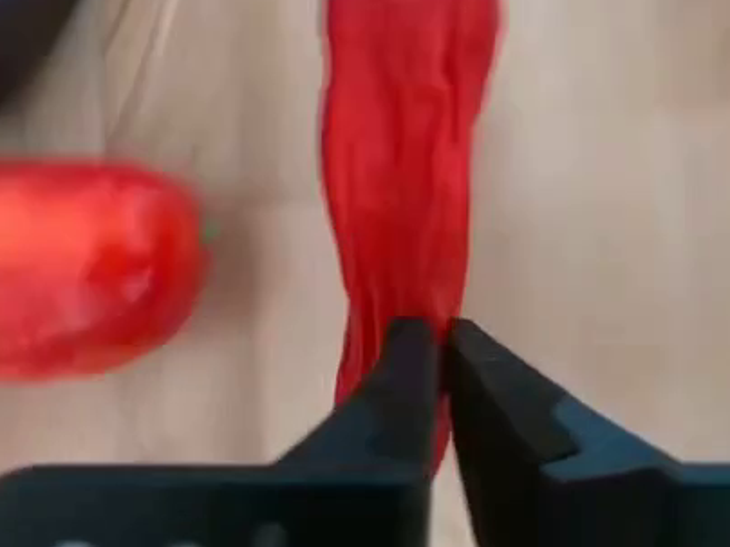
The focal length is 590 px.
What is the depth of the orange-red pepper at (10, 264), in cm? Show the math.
Actual span ≈ 5.1 cm
Opposite edges: (10, 161), (10, 380)
Apparent span = 380 − 161 = 219 px
Depth = focal length × actual span / apparent span = 590 × 5.1 / 219 = 13.7 cm
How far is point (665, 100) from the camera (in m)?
0.152
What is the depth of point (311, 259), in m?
0.170
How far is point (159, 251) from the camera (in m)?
0.140
